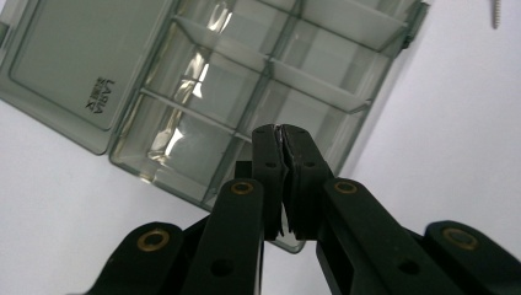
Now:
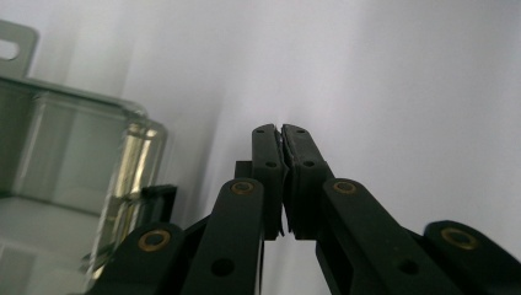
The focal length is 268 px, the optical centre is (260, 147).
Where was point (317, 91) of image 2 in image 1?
out of view
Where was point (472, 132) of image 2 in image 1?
out of view
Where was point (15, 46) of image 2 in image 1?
out of view
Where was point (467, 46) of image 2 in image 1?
out of view
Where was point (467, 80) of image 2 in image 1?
out of view
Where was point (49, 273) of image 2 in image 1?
[313, 66]
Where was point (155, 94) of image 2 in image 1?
out of view
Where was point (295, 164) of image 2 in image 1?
on the gripper
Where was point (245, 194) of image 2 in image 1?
on the gripper
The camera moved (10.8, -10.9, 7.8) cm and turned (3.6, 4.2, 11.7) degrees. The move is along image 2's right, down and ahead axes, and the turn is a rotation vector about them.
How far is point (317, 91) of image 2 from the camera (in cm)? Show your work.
Match in image 1: out of view, so can't triangulate
Estimated depth ≈ 12.5 cm
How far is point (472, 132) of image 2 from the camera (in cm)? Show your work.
Match in image 1: out of view, so can't triangulate
Estimated depth ≈ 12.4 cm
